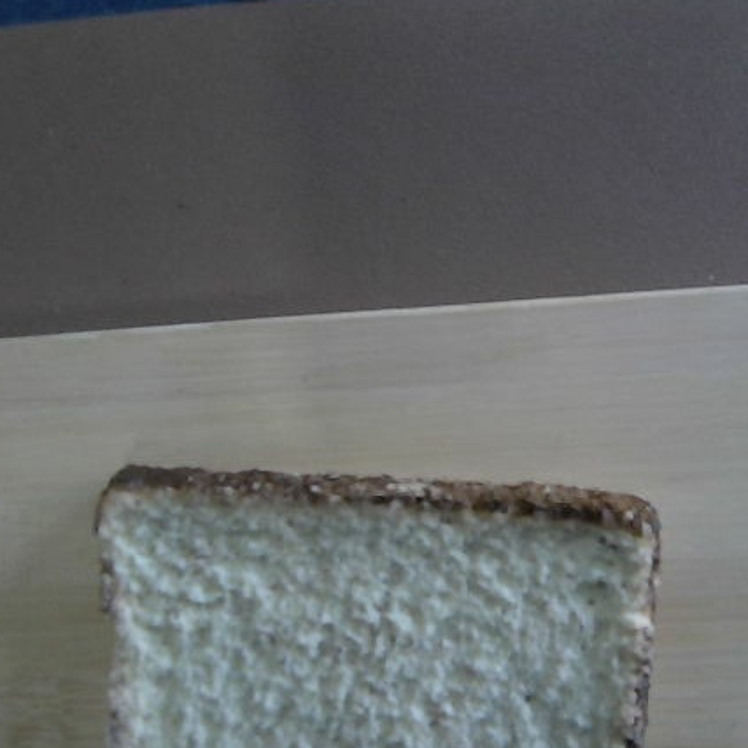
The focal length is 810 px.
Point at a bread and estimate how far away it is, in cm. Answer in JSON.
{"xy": [407, 642], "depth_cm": 15.6}
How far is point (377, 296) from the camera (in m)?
0.182
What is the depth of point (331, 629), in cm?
15.7
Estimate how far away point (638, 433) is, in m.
0.165
